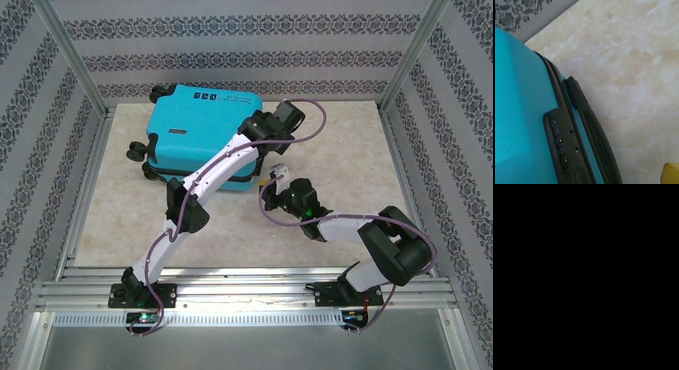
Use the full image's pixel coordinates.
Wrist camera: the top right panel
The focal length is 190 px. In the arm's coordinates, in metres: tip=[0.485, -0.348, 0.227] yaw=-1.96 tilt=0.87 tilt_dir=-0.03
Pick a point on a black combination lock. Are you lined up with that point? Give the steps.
Black combination lock: pixel (566, 158)
Spot straight below the gripper: (627, 170)
Offset right in the image: about -0.025 m
Offset up in the image: about 0.009 m
Image right, in the arm's axes = (cos(yaw), sin(yaw)) = (cos(-1.96), sin(-1.96)) = (-0.379, -0.925)
Image up, in the arm's axes = (-sin(yaw), cos(yaw)) = (0.925, -0.379)
Move = offset right * image right + offset up * image up = -0.025 * (-0.379, -0.925) + 0.009 * (0.925, -0.379) = (0.018, 0.020) m
New position = tip + move = (0.485, -0.348) + (0.018, 0.020) = (0.503, -0.328) m
Length of the move = sqrt(0.018^2 + 0.020^2) = 0.027 m
Lined up (within 0.02 m)? 0.027 >= 0.02, so no
